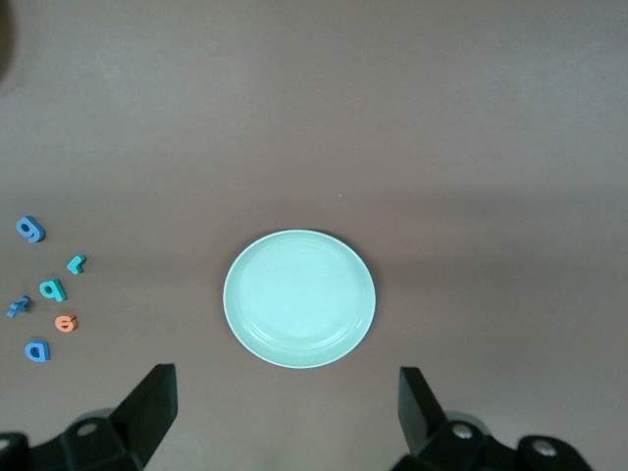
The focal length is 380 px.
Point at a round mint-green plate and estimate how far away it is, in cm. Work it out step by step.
Position in the image: (299, 293)
Edge pixels: (224, 298), (375, 298)
Size in the image = 375 - 224 = 151 px
Physical size ≈ 19.8 cm
Distance = focal length · physical size / size in the image = 380 · 19.8 / 151 = 49.8 cm
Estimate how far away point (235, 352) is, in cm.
54.8
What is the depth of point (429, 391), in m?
0.126
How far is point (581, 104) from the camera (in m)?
0.443
